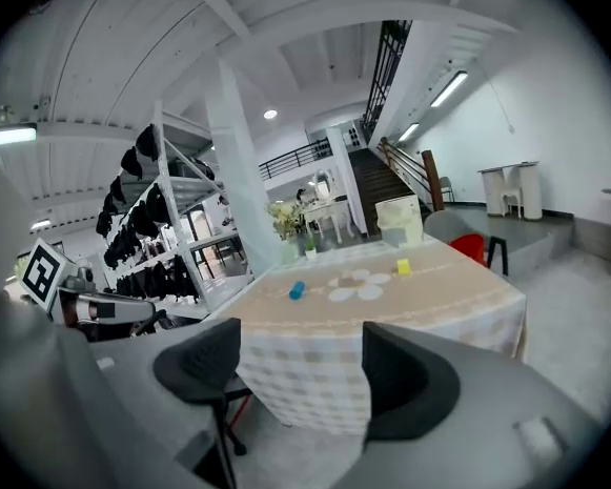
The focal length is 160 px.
**Question:** Which sits further from the lens, the point at 278,156 or the yellow block located at 404,267?
A: the point at 278,156
B: the yellow block located at 404,267
**Answer:** A: the point at 278,156

**Question:** Is the point at 261,286 more distant from the camera than 0.8 meters?
A: No
B: Yes
**Answer:** A: No

**Question:** Quick one: the point at 384,197 or the point at 269,232, which is farther out from the camera?
A: the point at 384,197
B: the point at 269,232
**Answer:** A: the point at 384,197

